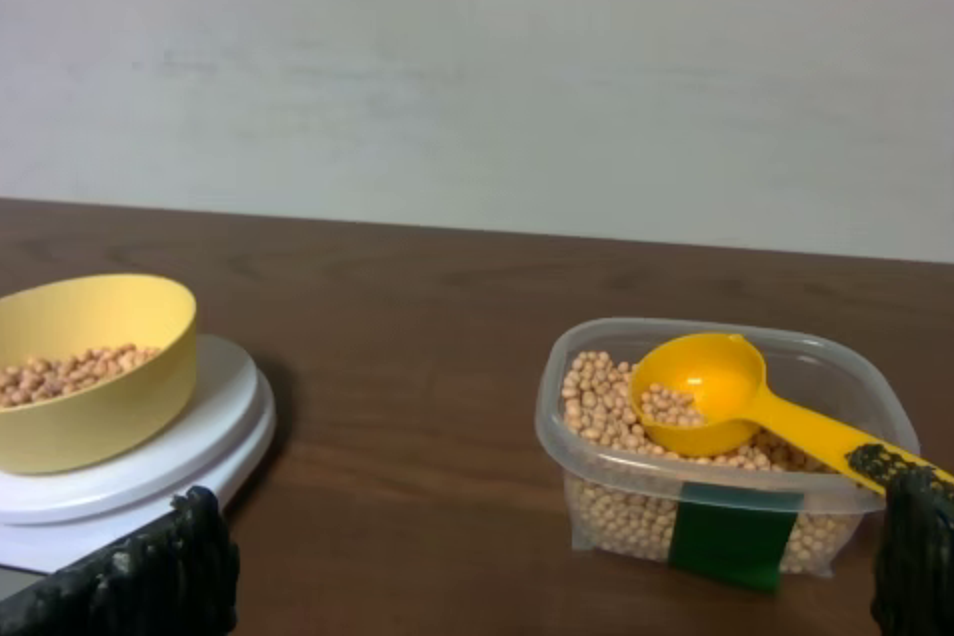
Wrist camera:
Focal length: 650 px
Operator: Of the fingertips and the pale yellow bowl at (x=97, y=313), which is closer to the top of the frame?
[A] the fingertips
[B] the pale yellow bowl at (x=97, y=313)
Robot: B
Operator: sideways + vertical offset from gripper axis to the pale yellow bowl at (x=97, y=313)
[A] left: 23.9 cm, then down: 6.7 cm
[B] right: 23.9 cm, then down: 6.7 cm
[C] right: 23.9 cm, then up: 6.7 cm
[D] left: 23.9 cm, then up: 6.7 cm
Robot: A
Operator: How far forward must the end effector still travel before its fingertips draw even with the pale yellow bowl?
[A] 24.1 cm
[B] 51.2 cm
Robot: A
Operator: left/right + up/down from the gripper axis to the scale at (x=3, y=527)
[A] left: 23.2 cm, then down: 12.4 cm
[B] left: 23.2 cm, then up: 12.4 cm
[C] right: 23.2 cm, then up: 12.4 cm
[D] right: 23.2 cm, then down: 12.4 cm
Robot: A
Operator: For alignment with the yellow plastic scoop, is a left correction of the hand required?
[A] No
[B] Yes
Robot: A
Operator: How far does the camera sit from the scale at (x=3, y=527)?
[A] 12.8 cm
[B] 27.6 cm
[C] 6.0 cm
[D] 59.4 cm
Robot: B
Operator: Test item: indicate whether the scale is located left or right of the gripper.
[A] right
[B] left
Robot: B
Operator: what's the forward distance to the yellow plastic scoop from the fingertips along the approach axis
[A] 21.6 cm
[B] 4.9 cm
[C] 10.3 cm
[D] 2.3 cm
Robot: A
